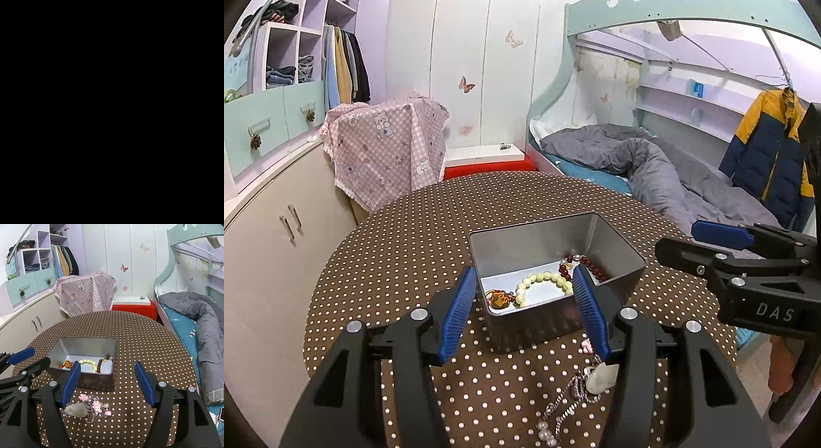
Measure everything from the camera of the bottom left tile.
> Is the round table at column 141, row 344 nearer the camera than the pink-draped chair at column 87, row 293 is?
Yep
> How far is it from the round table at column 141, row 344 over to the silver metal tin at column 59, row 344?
22.4 centimeters
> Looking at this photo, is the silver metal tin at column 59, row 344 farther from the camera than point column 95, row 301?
Nope
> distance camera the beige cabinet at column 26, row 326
67.0 centimeters
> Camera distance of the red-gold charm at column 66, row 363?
24.3 centimeters
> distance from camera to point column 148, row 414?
14.7 centimeters
